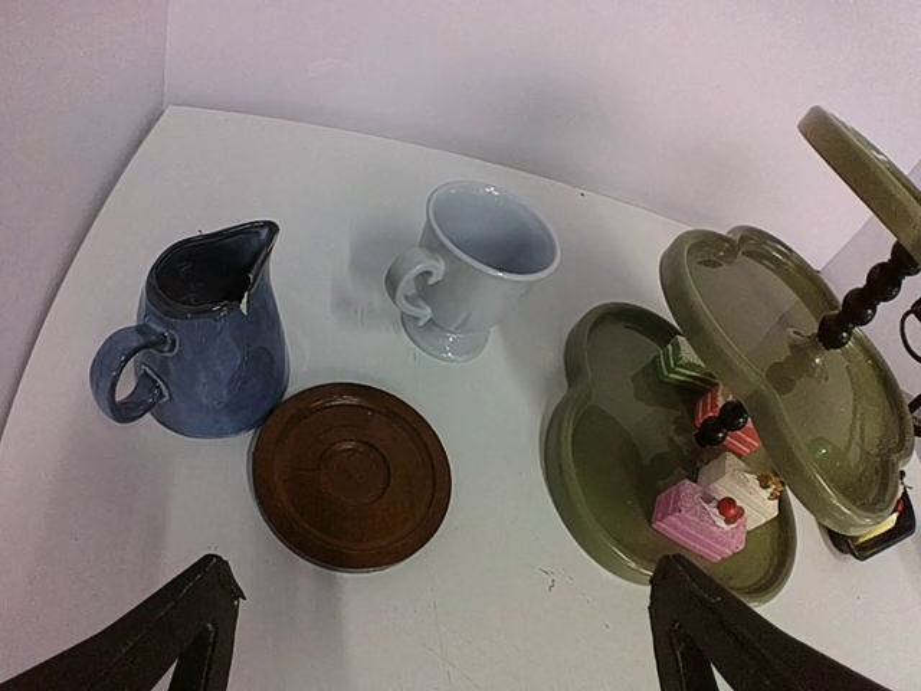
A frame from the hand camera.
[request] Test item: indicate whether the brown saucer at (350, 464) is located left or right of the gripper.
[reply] left
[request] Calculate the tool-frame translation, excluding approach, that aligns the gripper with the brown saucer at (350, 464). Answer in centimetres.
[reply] 5.3 left; 8.5 down
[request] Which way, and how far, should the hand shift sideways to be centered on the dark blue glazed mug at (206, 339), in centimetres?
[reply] 10.9 left
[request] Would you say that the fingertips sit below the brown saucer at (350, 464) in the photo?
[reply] yes
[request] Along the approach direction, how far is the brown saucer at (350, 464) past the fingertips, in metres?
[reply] 0.142
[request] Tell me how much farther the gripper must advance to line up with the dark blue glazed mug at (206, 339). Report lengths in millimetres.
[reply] 122
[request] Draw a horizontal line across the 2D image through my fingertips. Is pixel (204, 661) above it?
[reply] no
